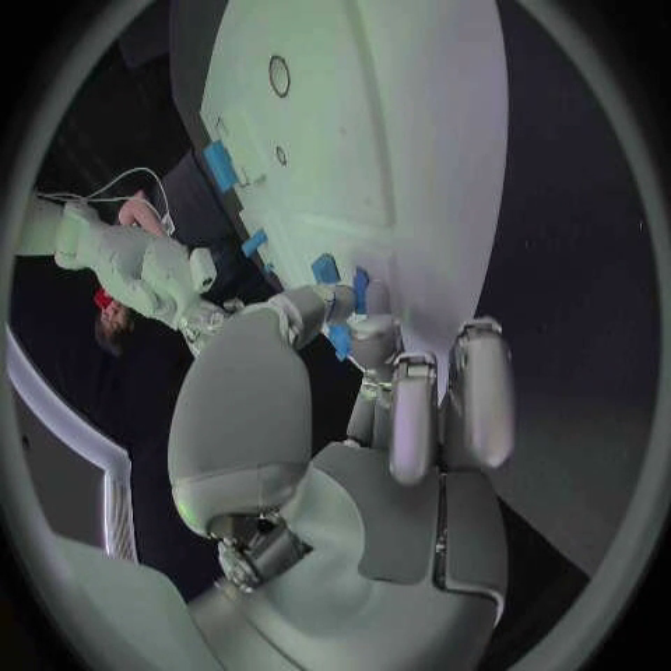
**Question:** The spot at (183, 325) is how far from the camera, in mm?
**Answer:** The depth is 242 mm.

**Question:** How far does the spot at (204, 318) lie from the point of view of this shot, in mm?
**Answer:** 239 mm from the camera.

**Question:** Judge whether the spot at (253, 189) lies more than 86 mm away from the camera.
**Answer:** yes

**Question:** What's the z-distance of the spot at (456, 220) from the camera, in mm?
**Answer:** Depth: 71 mm.

**Question:** Find the distance between the spot at (308, 176) and the camera. (Unit: mm)
**Answer:** It's 114 mm away.

**Question:** Hey, which is nearer the camera, the spot at (442, 278) or the spot at (401, 273)?
**Answer:** The spot at (442, 278), by the look of it.

